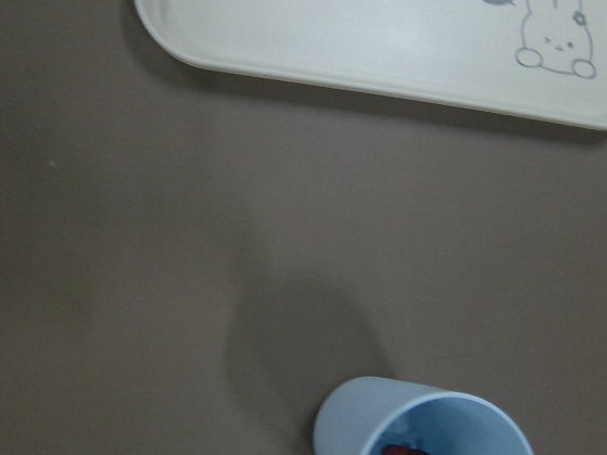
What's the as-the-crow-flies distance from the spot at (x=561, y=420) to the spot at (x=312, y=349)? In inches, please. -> I'd say 6.2 in.
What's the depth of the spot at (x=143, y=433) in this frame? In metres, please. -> About 0.233 m.
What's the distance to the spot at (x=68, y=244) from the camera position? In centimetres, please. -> Maybe 23.2 cm.
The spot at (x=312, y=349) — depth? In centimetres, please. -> Looks like 25.5 cm.
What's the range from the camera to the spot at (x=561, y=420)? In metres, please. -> Depth: 0.288 m.
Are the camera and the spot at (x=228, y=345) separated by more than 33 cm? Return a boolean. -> False
